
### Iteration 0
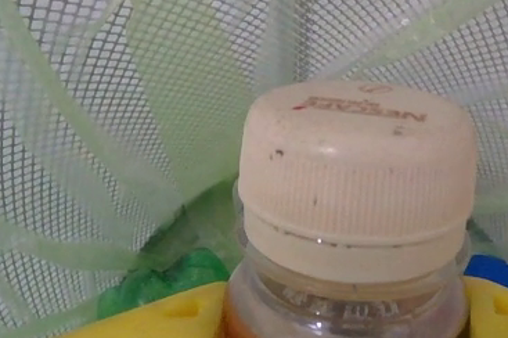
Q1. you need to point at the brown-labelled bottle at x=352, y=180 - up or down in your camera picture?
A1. Up.


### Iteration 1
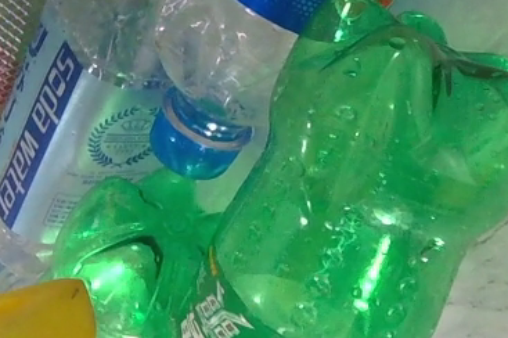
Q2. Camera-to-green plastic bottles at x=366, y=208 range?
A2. Approx. 10.8cm.


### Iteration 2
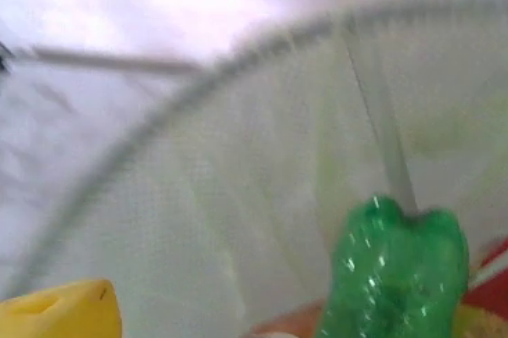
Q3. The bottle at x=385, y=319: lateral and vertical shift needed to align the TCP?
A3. Right 1.8cm; down 9.9cm.


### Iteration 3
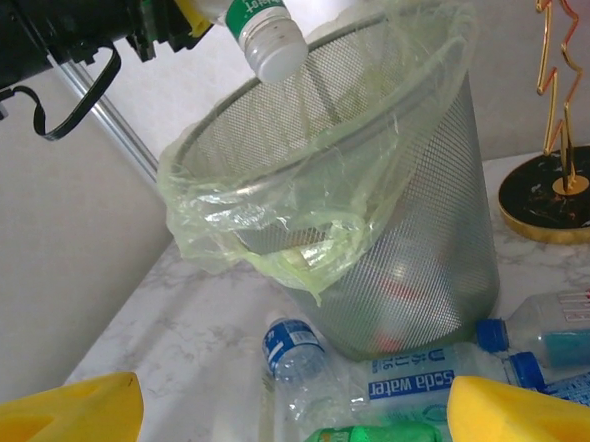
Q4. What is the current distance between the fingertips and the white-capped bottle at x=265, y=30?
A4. Approx. 23.8cm.

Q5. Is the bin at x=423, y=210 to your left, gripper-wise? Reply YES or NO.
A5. NO.

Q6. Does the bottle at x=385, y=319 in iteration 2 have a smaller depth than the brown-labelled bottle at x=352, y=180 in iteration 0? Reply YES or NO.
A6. NO.


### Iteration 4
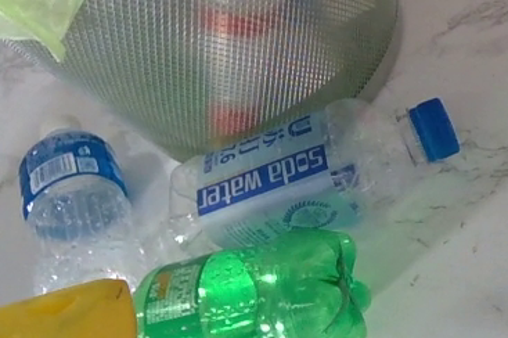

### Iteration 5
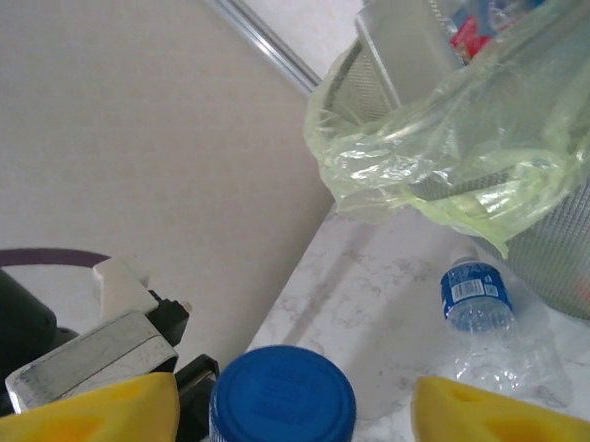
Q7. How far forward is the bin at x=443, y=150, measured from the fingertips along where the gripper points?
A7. Approx. 11.7cm.

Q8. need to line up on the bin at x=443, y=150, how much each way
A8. Right 6.9cm; up 3.4cm.

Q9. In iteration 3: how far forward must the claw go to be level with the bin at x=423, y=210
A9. Approx. 19.3cm.

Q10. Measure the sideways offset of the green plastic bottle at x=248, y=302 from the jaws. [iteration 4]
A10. Left 4.3cm.

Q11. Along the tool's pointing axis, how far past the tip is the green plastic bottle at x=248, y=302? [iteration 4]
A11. Approx. 12.1cm.

